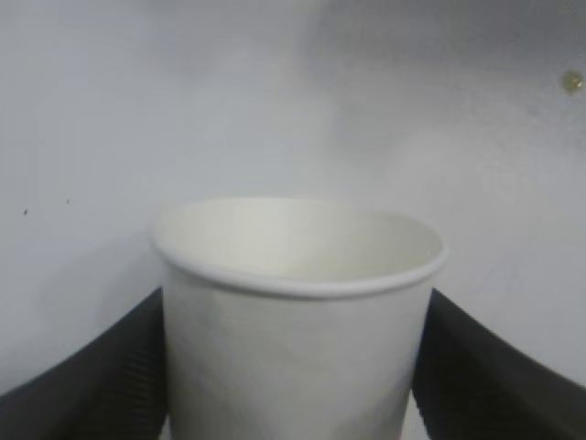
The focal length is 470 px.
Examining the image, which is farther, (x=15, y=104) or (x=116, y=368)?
(x=15, y=104)

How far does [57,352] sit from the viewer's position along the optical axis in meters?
0.15

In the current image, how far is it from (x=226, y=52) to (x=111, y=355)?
0.10 metres

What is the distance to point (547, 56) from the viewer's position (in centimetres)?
14.3

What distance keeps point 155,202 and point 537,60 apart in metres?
0.12

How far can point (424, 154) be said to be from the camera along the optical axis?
14.4cm

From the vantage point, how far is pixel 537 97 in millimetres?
143

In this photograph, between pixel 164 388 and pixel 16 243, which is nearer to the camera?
pixel 164 388

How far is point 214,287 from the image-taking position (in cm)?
7.8

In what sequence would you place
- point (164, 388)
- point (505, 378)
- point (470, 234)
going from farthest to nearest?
1. point (470, 234)
2. point (164, 388)
3. point (505, 378)

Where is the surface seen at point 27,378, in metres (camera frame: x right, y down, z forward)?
(-0.083, 0.052, 0.146)

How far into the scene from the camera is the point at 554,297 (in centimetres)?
13.8

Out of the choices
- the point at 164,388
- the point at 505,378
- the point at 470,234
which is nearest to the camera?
the point at 505,378

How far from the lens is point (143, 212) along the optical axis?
149mm

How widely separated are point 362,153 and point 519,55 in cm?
5.5

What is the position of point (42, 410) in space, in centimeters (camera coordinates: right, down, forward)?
(-3.6, 2.9, 6.8)

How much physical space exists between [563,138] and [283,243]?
3.49 inches

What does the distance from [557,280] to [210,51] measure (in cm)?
12.6

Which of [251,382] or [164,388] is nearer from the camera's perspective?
[251,382]

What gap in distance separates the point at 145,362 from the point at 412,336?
5.4cm

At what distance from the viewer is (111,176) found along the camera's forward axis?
0.15 m

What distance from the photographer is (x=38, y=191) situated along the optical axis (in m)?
0.15

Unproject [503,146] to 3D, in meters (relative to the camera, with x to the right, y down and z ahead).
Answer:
(0.061, -0.018, 0.142)
